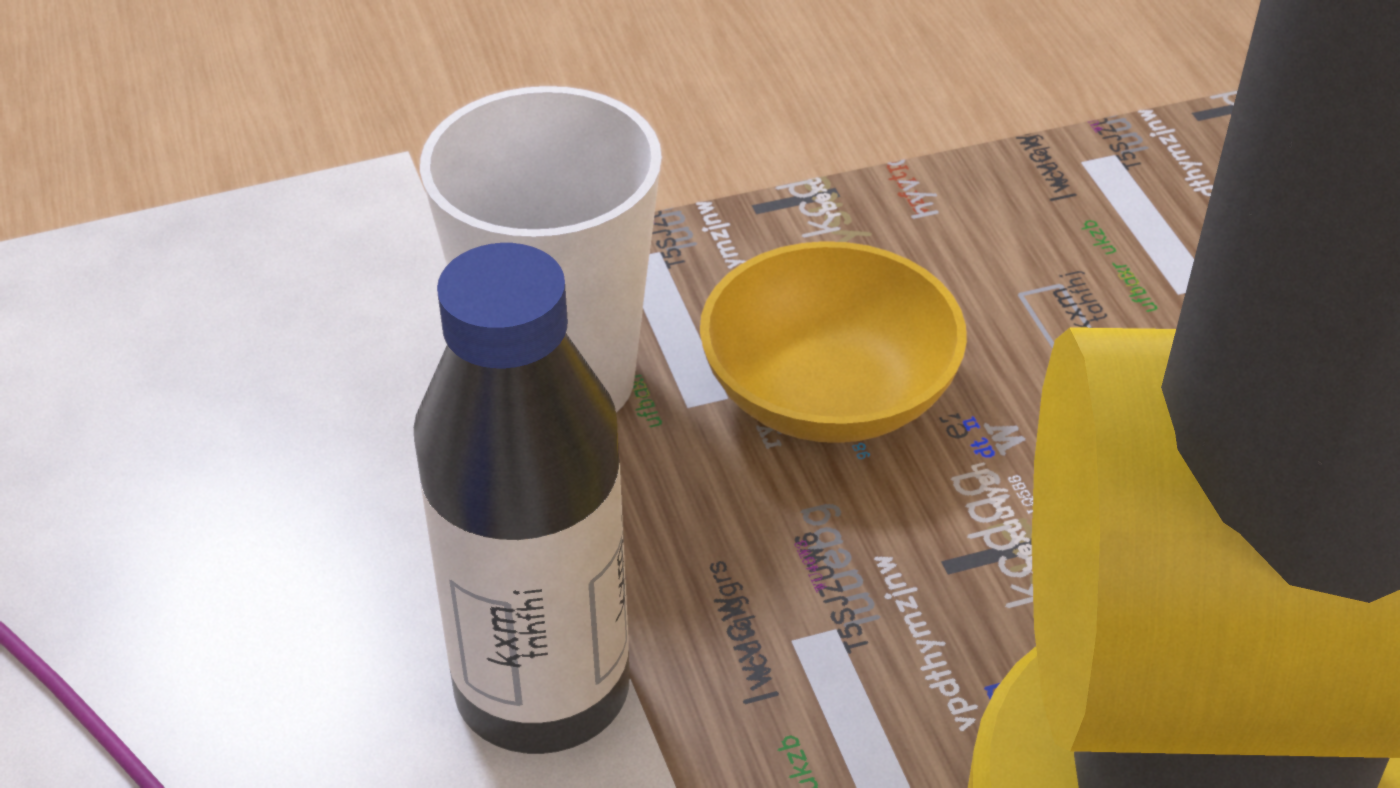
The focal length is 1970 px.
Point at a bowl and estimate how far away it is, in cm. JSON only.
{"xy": [832, 340], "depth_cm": 66.9}
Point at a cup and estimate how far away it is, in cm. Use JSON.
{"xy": [557, 184], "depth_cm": 63.8}
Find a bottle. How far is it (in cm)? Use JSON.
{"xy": [523, 508], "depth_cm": 48.1}
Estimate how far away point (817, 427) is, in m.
0.611
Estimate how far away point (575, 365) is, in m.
0.479
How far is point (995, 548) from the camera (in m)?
0.609
